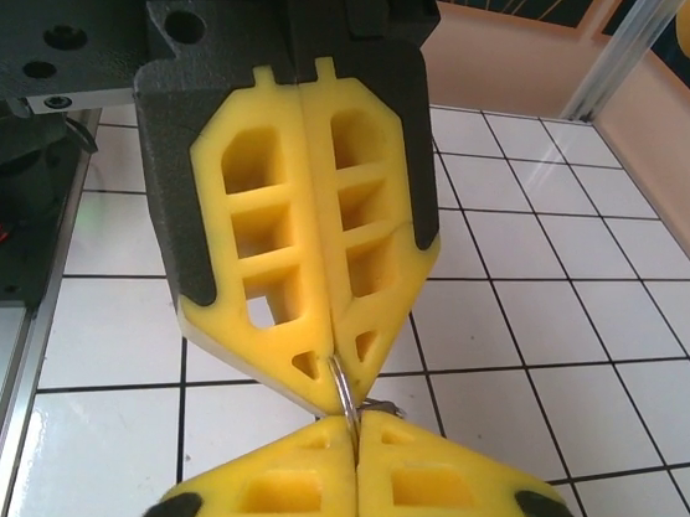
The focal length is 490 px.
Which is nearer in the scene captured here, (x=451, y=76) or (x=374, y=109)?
(x=374, y=109)

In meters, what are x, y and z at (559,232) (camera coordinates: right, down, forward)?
(0.256, -0.031, 0.585)

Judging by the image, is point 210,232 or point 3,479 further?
point 3,479

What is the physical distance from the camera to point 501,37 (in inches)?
28.08

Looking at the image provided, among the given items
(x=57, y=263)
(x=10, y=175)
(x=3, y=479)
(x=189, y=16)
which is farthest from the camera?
(x=57, y=263)

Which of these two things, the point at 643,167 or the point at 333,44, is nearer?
the point at 333,44

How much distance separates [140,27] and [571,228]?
59.6 cm

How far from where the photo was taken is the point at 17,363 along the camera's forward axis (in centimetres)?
34.9

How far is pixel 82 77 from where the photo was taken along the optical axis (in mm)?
99

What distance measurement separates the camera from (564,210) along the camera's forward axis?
2.020 feet

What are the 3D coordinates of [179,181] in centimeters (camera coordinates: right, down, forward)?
(-2.6, -1.2, 7.6)

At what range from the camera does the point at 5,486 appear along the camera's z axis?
0.30 metres

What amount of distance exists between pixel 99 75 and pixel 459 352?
396 millimetres

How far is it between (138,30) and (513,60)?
764mm

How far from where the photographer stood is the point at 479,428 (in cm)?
40.2

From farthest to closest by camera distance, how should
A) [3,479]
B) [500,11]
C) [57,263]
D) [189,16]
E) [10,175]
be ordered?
[500,11] > [57,263] > [10,175] > [3,479] > [189,16]

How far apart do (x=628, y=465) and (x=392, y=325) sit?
1.391 feet

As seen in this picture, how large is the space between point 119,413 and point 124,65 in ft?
1.01

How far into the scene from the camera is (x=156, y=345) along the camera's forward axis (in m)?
0.38

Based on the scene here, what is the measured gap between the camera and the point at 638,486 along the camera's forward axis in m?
0.40

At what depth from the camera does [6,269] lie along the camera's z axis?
1.253ft

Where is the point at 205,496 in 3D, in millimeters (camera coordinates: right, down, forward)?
(-18, 31, 63)

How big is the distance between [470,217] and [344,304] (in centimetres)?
49.9
